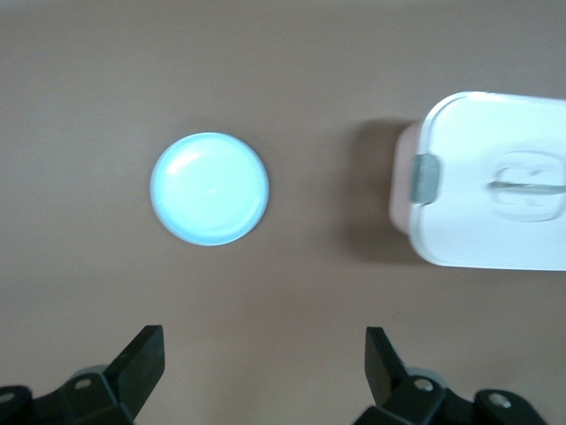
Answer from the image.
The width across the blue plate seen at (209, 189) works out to 0.192 metres.
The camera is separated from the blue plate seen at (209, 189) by 0.574 metres.
